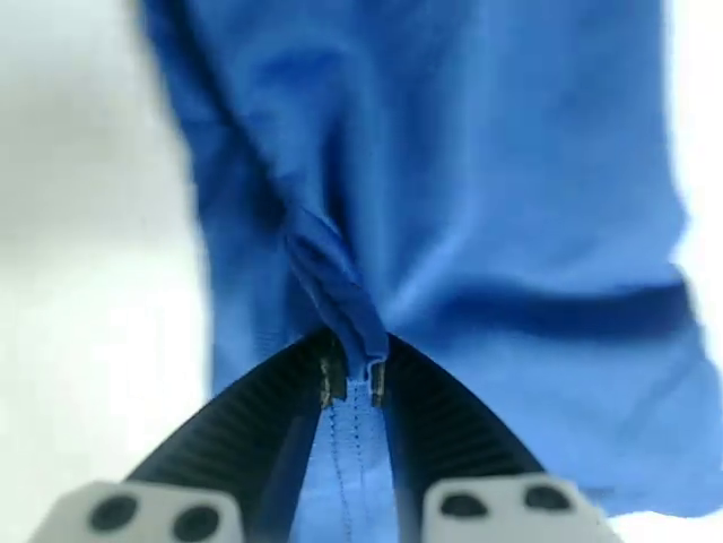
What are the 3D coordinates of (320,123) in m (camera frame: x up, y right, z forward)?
(0.036, -0.009, 0.132)

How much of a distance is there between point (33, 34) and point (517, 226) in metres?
0.139

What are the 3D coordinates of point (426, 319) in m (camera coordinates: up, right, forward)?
(-0.016, 0.021, 0.152)

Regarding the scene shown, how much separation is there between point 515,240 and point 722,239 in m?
0.082

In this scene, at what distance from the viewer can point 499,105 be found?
136 millimetres

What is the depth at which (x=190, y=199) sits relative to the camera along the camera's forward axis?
14.6 cm

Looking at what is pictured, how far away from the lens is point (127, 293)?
15.5cm

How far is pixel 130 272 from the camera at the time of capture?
0.153 metres

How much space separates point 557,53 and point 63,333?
0.162 metres

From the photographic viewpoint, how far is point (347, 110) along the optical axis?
0.430ft

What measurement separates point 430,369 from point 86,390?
0.373ft

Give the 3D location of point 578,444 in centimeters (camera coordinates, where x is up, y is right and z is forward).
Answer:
(-6.1, 7.6, 17.4)

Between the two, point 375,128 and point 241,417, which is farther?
point 375,128

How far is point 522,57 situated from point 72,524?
0.136 m

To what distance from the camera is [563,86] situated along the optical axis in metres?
0.138

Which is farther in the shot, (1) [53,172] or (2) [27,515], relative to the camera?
(2) [27,515]

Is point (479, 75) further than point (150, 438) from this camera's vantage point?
No

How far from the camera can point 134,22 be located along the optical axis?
13.4 centimetres

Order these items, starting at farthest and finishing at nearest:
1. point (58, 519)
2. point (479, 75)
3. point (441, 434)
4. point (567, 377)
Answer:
point (567, 377), point (479, 75), point (441, 434), point (58, 519)

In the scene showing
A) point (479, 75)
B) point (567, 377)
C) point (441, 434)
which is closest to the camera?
point (441, 434)

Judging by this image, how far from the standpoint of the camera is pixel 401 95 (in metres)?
0.131

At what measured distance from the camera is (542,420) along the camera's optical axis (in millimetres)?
169

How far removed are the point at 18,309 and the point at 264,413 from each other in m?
0.099
